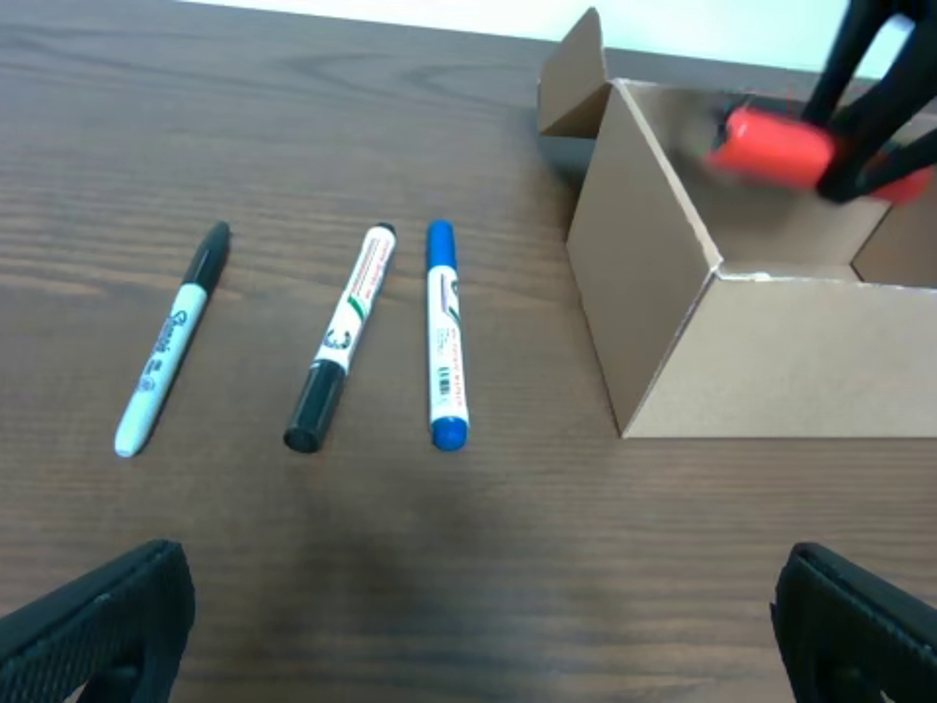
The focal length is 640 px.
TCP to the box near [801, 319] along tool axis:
13.6 centimeters.
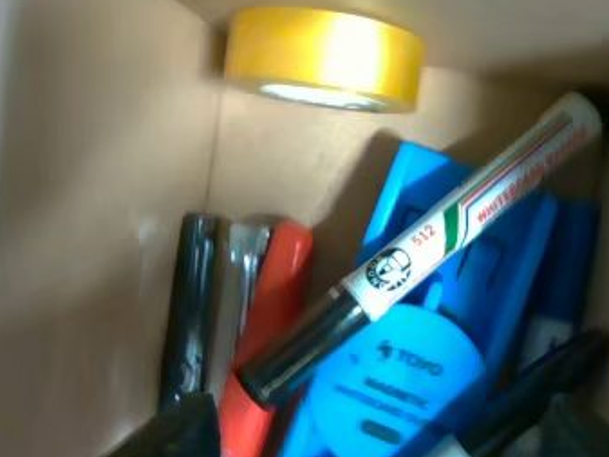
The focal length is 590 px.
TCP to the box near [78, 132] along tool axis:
5.4 centimeters.
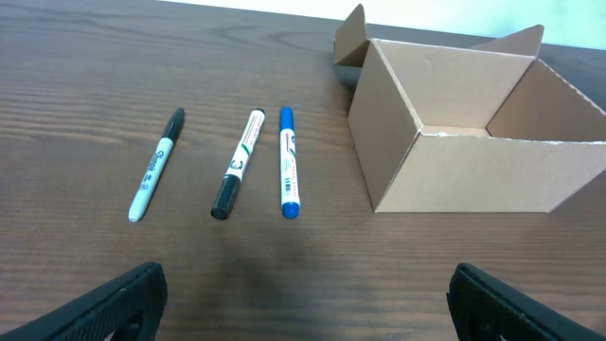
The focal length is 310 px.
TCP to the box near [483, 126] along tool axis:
31.6 centimeters.
